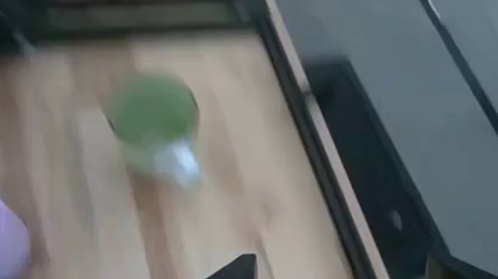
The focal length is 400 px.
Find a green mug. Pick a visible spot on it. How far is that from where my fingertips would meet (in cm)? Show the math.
Where the fingertips would meet: pixel (342, 266), depth ≈ 10.9 cm
Green mug: pixel (153, 111), depth ≈ 40.2 cm
Ahead = object depth - fingertip depth = 40.2 - 10.9 = 29.3 cm
Right of the fingertips ≈ -16.3 cm
Down from the fingertips ≈ -10.7 cm
Straight-line distance = √(ahead² + right² + down²) = √(29.3² + (-16.3)² + (-10.7)²) = 35.2 cm
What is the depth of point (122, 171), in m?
0.473
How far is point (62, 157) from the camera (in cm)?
46.0
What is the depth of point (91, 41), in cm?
53.5
